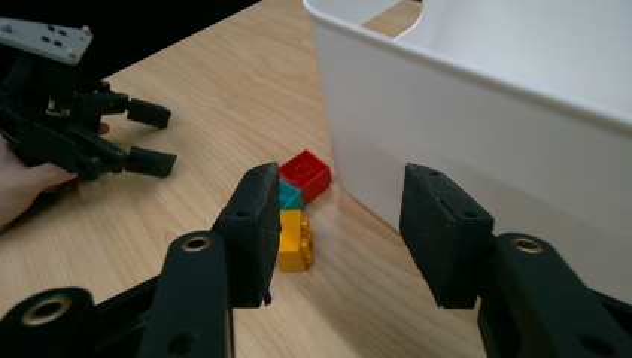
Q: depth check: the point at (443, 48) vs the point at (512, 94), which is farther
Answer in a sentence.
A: Of the point at (443, 48) and the point at (512, 94), the one with the larger depth is the point at (443, 48).
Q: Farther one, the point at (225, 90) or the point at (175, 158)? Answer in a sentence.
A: Of the point at (225, 90) and the point at (175, 158), the one with the larger depth is the point at (225, 90).
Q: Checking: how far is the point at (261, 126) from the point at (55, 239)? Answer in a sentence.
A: A string stretched from the point at (261, 126) to the point at (55, 239) would measure 20.9 cm.
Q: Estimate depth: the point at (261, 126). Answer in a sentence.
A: Judging by eye, the point at (261, 126) is 34.0 cm from the camera.
